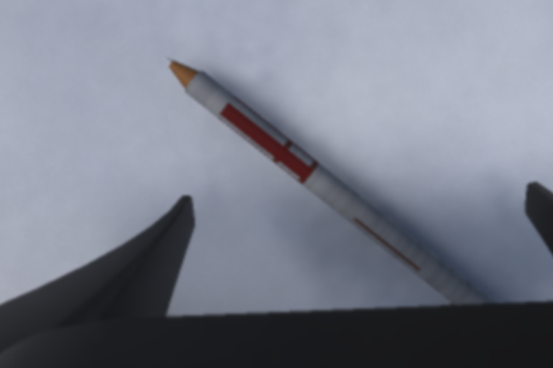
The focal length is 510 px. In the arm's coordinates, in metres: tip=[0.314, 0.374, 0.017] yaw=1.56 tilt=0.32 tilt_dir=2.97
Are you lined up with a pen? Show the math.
Pen: at (326, 185)
Going straight down, the gripper lands at: (353, 194)
Gap right in the image ≈ -0.007 m
Gap up in the image ≈ 0.003 m
Image right, in the arm's axes = (cos(yaw), sin(yaw)) = (cos(1.56), sin(1.56)) = (0.011, 1.000)
Image up, in the arm's axes = (-sin(yaw), cos(yaw)) = (-1.000, 0.011)
Move = gap right * image right + gap up * image up = -0.007 * (0.011, 1.000) + 0.003 * (-1.000, 0.011) = (-0.003, -0.007) m
Target = tip + move = (0.314, 0.374) + (-0.003, -0.007) = (0.311, 0.367) m
Length of the move = sqrt((-0.003)^2 + (-0.007)^2) = 0.008 m
Lined up (within 0.02 m)? 0.008 < 0.02, so yes
